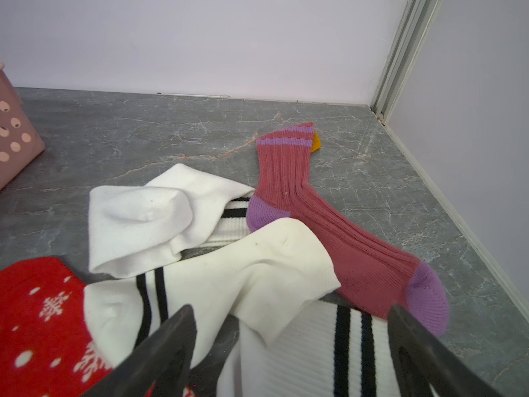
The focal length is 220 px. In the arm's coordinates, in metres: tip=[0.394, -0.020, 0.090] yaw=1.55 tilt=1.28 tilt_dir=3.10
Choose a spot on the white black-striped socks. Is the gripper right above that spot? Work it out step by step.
White black-striped socks: pixel (245, 275)
Going straight down, the gripper lands at: (281, 358)
Offset right in the picture ≈ -0.029 m
Offset up in the picture ≈ 0.047 m
Picture right, in the arm's axes = (cos(yaw), sin(yaw)) = (cos(1.55), sin(1.55)) = (0.021, 1.000)
Picture up, in the arm's axes = (-sin(yaw), cos(yaw)) = (-1.000, 0.021)
Move = offset right × picture right + offset up × picture up = -0.029 × (0.021, 1.000) + 0.047 × (-1.000, 0.021) = (-0.048, -0.028) m
New position = tip + move = (0.394, -0.020) + (-0.048, -0.028) = (0.346, -0.048) m
Length of the move = √((-0.048)² + (-0.028)²) = 0.056 m
Lined up (within 0.02 m)? 0.056 ≥ 0.02, so no
